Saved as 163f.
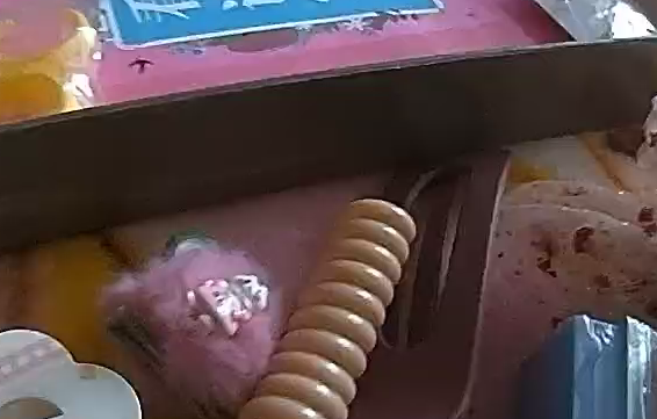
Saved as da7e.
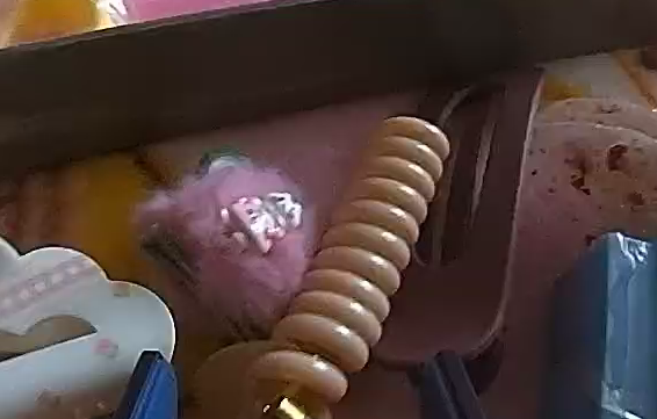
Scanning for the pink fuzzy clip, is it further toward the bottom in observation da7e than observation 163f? no
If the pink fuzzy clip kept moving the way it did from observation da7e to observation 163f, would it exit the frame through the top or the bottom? the bottom
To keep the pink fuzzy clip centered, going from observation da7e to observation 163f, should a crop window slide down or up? down
